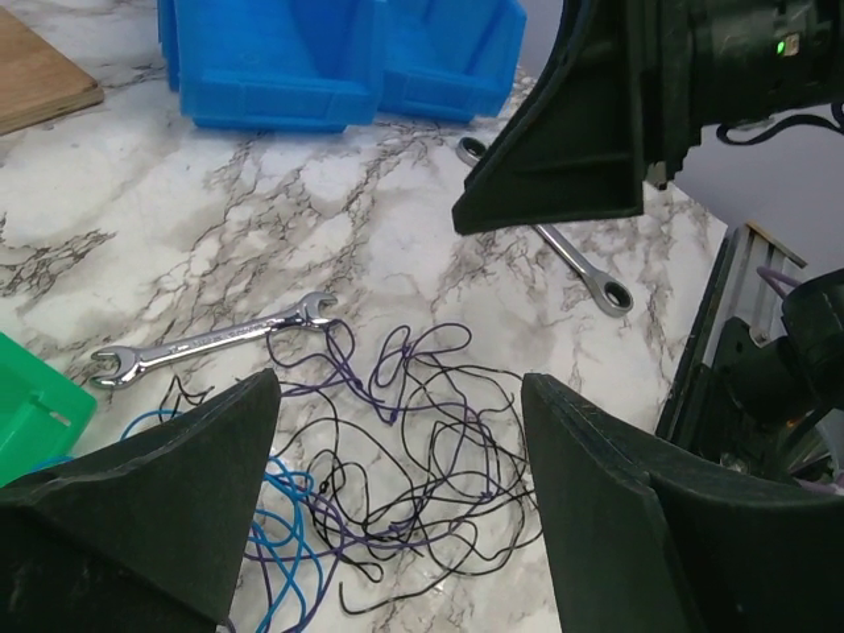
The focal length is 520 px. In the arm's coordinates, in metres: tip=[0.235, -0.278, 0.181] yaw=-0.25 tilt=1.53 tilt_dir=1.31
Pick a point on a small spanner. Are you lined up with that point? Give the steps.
Small spanner: at (136, 361)
Going straight down, the gripper lands at: (307, 533)
Error right in the picture ≈ -0.107 m
Error up in the picture ≈ 0.079 m
Picture right, in the arm's axes = (cos(yaw), sin(yaw)) = (cos(-0.25), sin(-0.25)) = (0.969, -0.247)
Picture up, in the arm's axes = (-sin(yaw), cos(yaw)) = (0.247, 0.969)
Move = error right × picture right + error up × picture up = -0.107 × (0.969, -0.247) + 0.079 × (0.247, 0.969) = (-0.084, 0.103) m
Target = tip + move = (0.235, -0.278) + (-0.084, 0.103) = (0.151, -0.175) m
Length of the move = √((-0.084)² + 0.103²) = 0.133 m
Lined up (within 0.02 m)? 0.133 ≥ 0.02, so no
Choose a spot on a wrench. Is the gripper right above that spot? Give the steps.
Wrench: at (608, 290)
Going straight down, the gripper lands at: (307, 533)
Error right in the picture ≈ 0.245 m
Error up in the picture ≈ 0.241 m
Picture right, in the arm's axes = (cos(yaw), sin(yaw)) = (cos(-0.25), sin(-0.25)) = (0.969, -0.247)
Picture up, in the arm's axes = (-sin(yaw), cos(yaw)) = (0.247, 0.969)
Move = error right × picture right + error up × picture up = 0.245 × (0.969, -0.247) + 0.241 × (0.247, 0.969) = (0.297, 0.173) m
Target = tip + move = (0.235, -0.278) + (0.297, 0.173) = (0.532, -0.105) m
Length of the move = √(0.297² + 0.173²) = 0.344 m
Lined up (within 0.02 m)? 0.344 ≥ 0.02, so no
